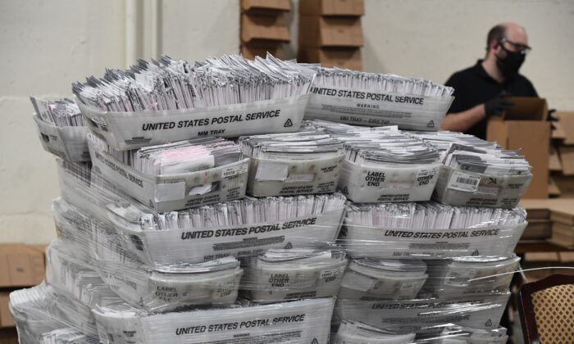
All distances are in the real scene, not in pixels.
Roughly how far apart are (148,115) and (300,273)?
1.91 ft

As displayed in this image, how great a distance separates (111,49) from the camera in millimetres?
4781

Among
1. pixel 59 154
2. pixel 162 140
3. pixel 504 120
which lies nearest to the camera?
pixel 162 140

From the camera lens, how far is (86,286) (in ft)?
7.70

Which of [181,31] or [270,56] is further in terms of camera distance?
[181,31]

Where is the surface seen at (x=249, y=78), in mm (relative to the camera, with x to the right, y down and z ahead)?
(-102, -257, 2109)

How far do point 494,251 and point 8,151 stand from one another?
10.5ft

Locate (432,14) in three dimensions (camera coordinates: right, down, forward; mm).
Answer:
(1114, -1208, 5910)

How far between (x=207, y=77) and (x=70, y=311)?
37.1 inches

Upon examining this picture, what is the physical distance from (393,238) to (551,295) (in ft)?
2.88

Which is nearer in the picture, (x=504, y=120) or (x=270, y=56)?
(x=270, y=56)

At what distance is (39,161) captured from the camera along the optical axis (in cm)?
469

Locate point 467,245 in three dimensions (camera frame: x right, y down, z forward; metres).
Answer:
(0.55, 0.22, 2.35)

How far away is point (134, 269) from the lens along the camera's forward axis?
6.67ft

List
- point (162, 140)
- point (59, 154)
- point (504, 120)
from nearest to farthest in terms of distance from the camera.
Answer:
point (162, 140) → point (59, 154) → point (504, 120)

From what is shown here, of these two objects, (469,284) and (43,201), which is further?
(43,201)

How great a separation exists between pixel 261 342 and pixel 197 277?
0.95 ft

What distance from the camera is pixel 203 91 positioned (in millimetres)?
2041

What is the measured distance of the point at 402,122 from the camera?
2564 mm

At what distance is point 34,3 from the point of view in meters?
4.57

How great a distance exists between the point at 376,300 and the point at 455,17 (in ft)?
13.6

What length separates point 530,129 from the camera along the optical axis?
15.3 feet

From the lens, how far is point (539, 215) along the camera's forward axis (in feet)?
15.0
